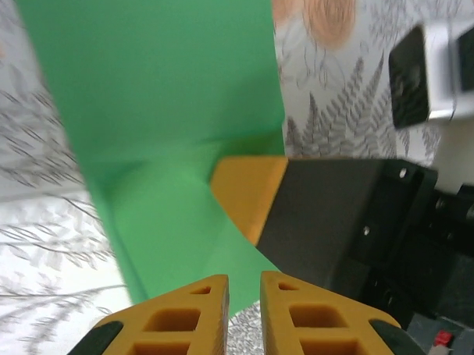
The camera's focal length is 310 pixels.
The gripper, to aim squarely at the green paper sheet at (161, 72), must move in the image up.
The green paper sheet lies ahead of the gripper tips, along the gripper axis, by 5.5 centimetres.
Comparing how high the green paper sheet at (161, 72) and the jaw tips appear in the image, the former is higher.
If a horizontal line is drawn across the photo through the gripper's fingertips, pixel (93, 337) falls below it.
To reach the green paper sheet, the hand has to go left.
